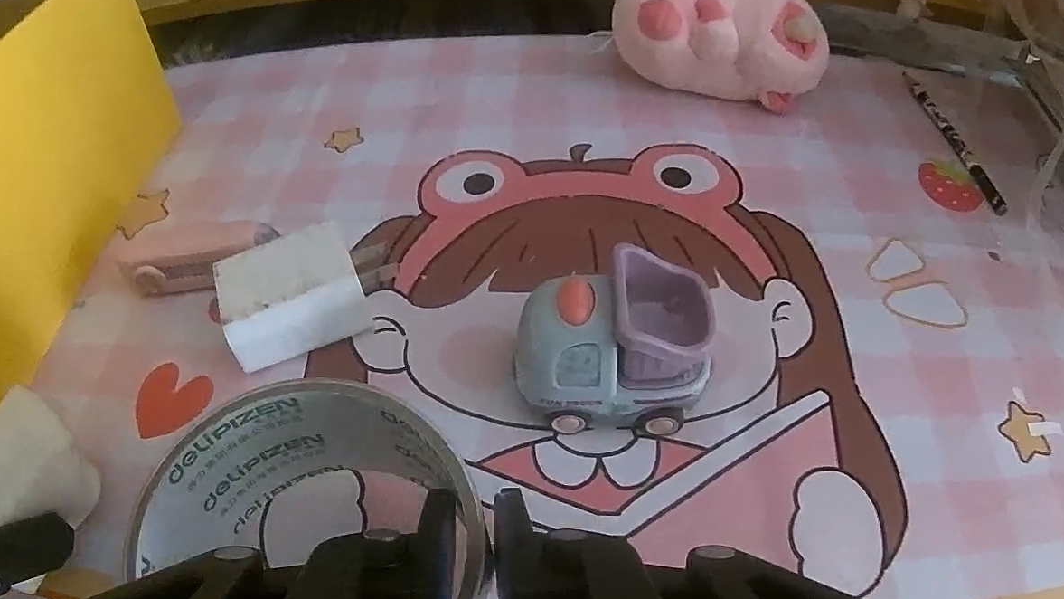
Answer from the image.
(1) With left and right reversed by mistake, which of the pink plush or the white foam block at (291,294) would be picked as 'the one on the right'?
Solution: the white foam block
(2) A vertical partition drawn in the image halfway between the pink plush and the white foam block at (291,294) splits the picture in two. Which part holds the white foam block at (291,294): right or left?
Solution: left
